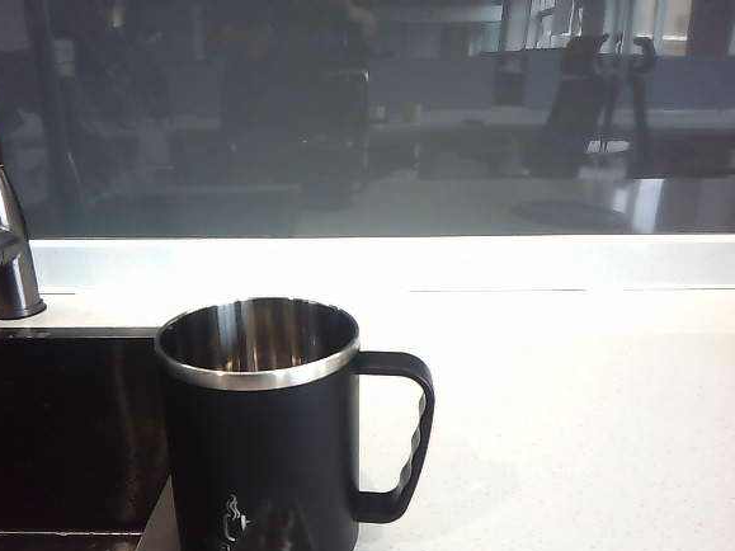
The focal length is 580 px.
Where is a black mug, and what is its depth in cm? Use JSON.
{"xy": [273, 444], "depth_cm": 21.2}
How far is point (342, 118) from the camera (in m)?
0.580
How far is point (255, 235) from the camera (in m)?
0.623
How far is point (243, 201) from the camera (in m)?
0.610
